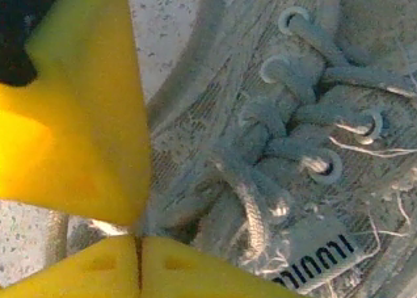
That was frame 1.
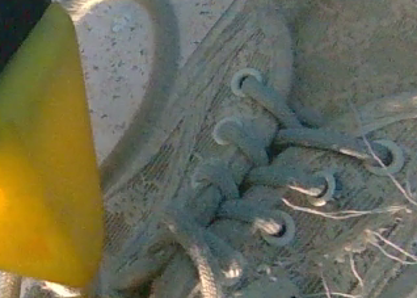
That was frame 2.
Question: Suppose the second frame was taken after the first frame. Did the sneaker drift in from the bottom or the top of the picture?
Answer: the top

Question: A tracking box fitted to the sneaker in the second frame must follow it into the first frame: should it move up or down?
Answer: up

